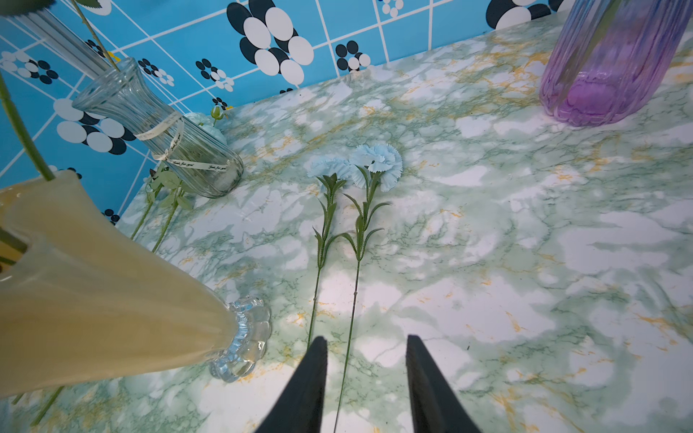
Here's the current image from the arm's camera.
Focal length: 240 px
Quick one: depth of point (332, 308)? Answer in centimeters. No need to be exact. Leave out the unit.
29
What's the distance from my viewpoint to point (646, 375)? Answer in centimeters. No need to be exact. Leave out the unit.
18
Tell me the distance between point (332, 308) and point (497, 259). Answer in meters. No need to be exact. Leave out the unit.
0.19
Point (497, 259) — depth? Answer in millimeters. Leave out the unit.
255
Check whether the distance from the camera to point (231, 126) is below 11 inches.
no
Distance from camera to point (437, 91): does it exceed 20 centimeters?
yes
